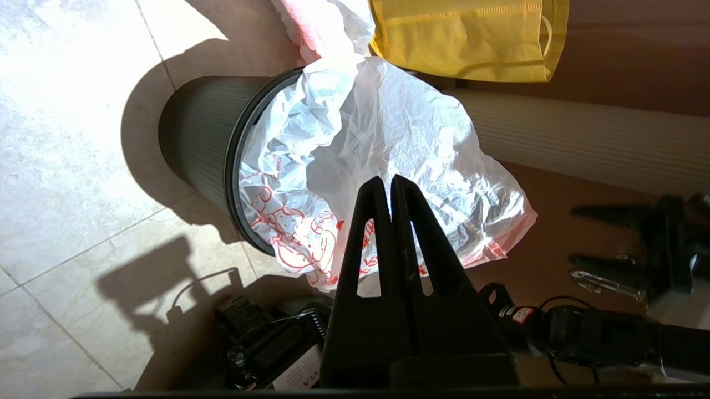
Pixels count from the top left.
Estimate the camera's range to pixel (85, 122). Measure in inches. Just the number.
19.9
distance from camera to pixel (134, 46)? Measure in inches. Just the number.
20.5
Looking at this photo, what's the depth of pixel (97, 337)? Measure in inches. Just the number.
23.7
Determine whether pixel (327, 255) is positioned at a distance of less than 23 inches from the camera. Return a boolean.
True
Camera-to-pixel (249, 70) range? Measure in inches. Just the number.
25.8
